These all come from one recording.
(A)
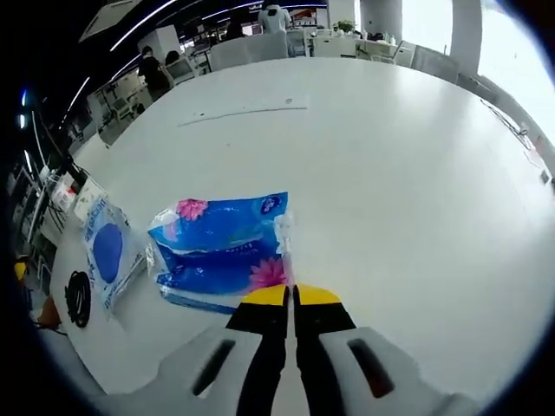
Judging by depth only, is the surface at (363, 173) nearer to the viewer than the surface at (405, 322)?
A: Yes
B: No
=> B: No
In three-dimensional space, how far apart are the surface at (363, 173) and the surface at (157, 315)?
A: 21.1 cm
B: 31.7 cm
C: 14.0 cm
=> B: 31.7 cm
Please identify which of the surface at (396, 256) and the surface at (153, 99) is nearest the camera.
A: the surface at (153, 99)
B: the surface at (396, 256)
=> B: the surface at (396, 256)
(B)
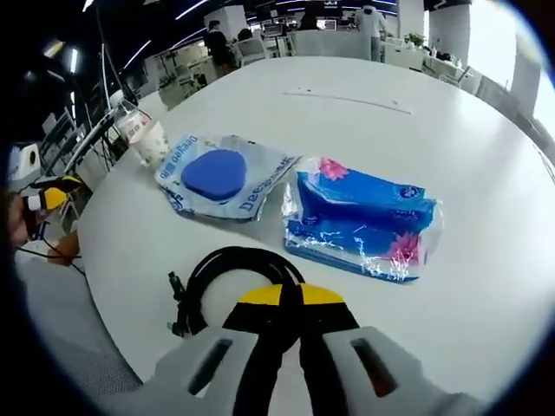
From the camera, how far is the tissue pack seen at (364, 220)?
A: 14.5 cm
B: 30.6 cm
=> A: 14.5 cm
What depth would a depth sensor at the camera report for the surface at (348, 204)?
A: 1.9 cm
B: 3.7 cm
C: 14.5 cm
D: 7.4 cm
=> C: 14.5 cm
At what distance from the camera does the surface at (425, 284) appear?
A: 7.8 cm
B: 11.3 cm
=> B: 11.3 cm
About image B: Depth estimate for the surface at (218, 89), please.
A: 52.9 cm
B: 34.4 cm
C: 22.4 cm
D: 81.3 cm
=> A: 52.9 cm
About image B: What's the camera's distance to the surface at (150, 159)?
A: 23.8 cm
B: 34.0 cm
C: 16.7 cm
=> A: 23.8 cm
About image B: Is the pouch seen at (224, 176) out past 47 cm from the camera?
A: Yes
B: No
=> B: No
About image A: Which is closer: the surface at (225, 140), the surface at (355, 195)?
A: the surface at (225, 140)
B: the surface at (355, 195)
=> B: the surface at (355, 195)
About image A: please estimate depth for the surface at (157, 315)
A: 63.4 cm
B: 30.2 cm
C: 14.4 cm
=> C: 14.4 cm
